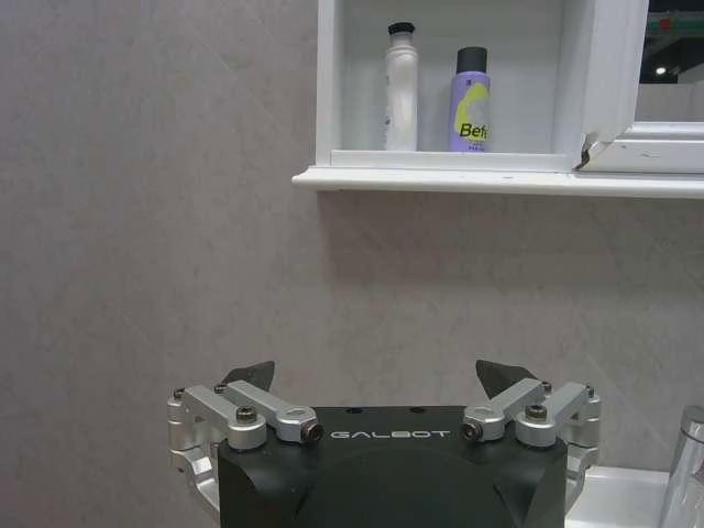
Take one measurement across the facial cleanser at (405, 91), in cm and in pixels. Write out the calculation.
Physical size ≈ 3.5 cm
Opposite edges: (386, 91), (417, 91)
Size in the image = 417 - 386 = 31 px
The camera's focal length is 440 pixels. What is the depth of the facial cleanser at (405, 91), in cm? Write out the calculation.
Depth = focal length · physical size / size in the image = 440 · 3.5 / 31 = 49.7 cm
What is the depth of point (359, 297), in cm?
59.4
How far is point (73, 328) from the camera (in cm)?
66.3
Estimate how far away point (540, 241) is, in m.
0.55
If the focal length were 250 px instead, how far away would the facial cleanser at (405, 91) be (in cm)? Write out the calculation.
Depth = focal length · physical size / size in the image = 250 · 3.5 / 31 = 28.2 cm
